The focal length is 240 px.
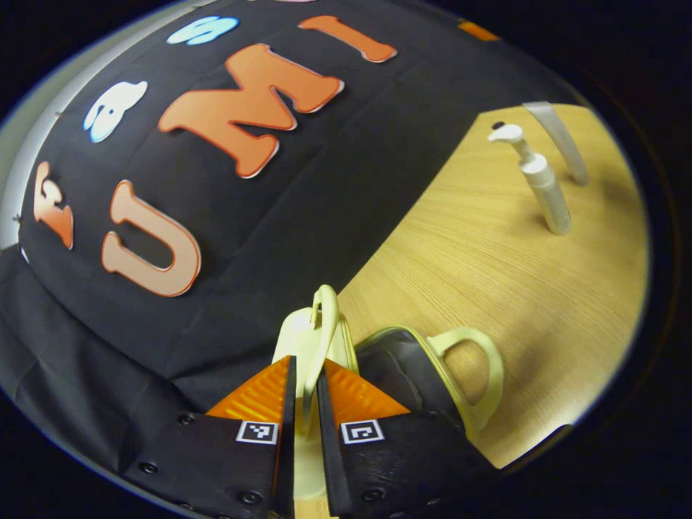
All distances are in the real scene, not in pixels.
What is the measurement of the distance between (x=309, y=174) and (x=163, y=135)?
1.341ft

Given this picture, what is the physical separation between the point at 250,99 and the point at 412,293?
2.073ft

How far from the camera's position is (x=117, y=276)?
450 mm

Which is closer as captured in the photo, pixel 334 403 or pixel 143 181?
pixel 334 403

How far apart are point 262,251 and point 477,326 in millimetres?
524

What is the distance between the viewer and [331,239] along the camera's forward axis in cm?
62.6

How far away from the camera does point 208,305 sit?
587mm

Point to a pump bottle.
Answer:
(539, 179)

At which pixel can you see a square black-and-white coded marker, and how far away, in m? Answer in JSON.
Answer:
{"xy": [256, 432], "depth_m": 0.056}

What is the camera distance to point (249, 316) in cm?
64.6

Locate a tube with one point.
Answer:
(559, 136)

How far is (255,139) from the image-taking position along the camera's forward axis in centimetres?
44.7

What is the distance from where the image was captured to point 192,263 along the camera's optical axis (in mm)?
520

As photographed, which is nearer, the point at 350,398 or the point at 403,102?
the point at 350,398

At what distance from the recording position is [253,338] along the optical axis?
0.686m

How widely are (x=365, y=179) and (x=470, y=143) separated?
0.395 meters

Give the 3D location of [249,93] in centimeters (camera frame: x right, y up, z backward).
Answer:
(-20.6, 46.6, -38.4)

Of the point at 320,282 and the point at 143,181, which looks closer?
the point at 143,181

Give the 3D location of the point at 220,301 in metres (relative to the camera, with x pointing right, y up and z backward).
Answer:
(-0.364, -0.143, -0.595)

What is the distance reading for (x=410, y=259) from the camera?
549 mm
